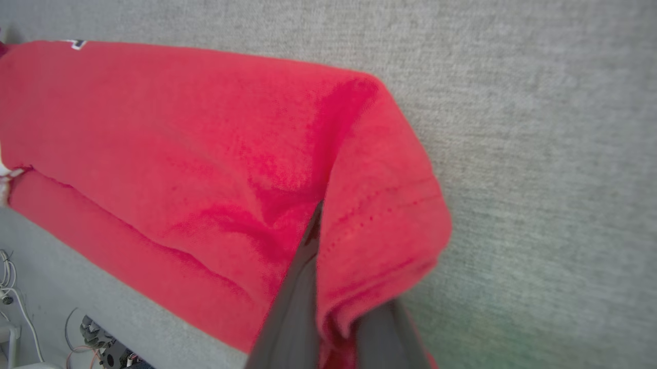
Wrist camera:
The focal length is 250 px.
* **pixel (x=67, y=33) → pixel (x=553, y=186) length (metres):** 0.272
* **pixel (x=99, y=32) vs pixel (x=509, y=197) nearer:** pixel (x=509, y=197)
* **pixel (x=67, y=33) vs pixel (x=553, y=186) nearer camera:** pixel (x=553, y=186)
* **closest to lens, pixel (x=90, y=184) or pixel (x=56, y=271):** pixel (x=90, y=184)
* **pixel (x=90, y=184) to pixel (x=99, y=32) dist (metres):** 0.093
* **pixel (x=116, y=81) depth (from camera) (metres):** 0.139
